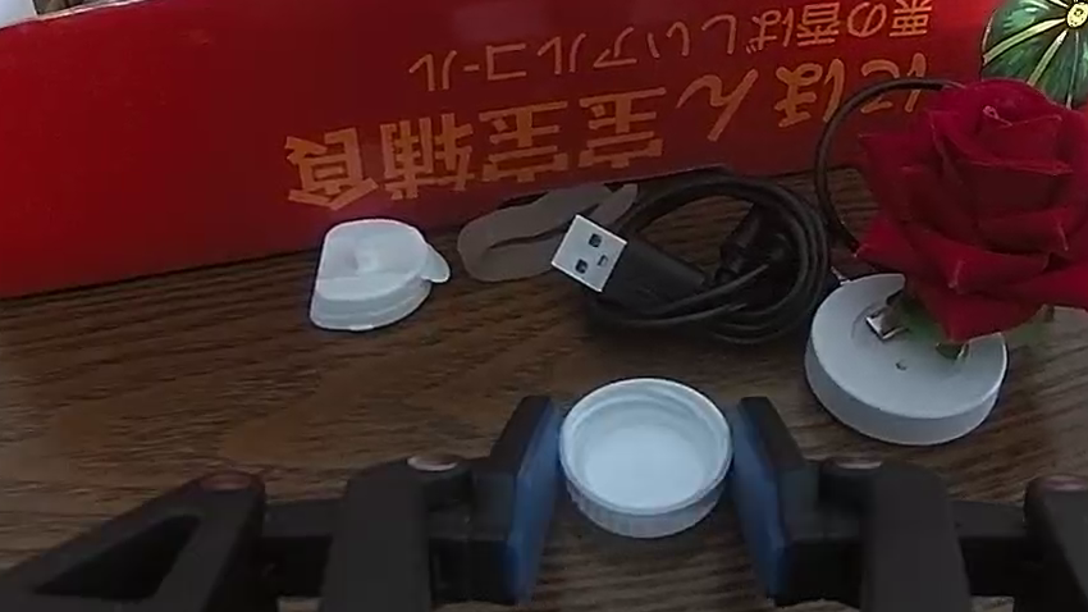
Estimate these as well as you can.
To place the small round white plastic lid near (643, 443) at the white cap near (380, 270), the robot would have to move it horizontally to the left in the image.
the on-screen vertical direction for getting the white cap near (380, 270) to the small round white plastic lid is down
